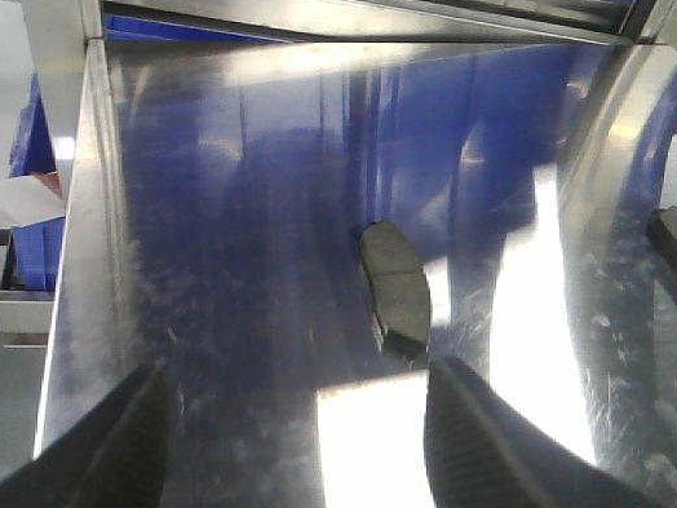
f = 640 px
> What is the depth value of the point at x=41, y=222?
Approximately 824mm.
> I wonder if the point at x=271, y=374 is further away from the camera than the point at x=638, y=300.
no
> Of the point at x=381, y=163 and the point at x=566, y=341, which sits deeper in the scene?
The point at x=381, y=163 is the farther one.
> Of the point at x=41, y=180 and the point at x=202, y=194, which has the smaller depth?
The point at x=202, y=194 is nearer.
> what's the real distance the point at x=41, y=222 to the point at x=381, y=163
My estimate is 526mm.
